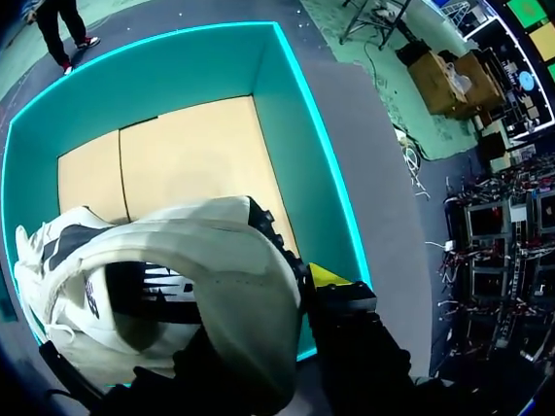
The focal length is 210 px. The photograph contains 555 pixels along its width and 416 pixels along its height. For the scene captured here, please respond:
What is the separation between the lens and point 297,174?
204mm

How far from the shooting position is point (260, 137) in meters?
0.275

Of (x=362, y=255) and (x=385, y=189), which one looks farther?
(x=385, y=189)

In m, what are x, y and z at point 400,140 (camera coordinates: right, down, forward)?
(0.958, -0.513, 1.334)

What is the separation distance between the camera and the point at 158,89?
18.8 cm

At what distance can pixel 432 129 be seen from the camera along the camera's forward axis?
1506mm

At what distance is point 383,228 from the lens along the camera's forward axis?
0.327m

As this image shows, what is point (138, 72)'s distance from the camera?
0.146m

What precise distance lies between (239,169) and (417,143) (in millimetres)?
1744

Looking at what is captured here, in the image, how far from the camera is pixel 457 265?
1.452m

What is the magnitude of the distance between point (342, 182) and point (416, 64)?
7.951 feet

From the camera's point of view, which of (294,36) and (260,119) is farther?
(294,36)

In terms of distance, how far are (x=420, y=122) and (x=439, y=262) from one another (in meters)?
1.315

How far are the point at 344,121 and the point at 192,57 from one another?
266 millimetres

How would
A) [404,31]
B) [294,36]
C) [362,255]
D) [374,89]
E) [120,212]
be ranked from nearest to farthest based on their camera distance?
1. [362,255]
2. [120,212]
3. [374,89]
4. [294,36]
5. [404,31]

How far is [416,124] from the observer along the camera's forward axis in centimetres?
143.3

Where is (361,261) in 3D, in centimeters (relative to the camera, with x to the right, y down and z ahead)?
(6.4, 4.3, 14.6)

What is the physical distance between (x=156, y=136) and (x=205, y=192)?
0.109 meters

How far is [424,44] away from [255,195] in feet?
8.154

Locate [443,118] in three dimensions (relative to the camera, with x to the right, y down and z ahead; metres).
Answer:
(1.904, -0.997, 1.623)

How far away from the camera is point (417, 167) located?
4.503 ft

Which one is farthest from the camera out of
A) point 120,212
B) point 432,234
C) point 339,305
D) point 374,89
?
point 432,234

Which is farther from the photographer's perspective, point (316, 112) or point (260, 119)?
point (260, 119)
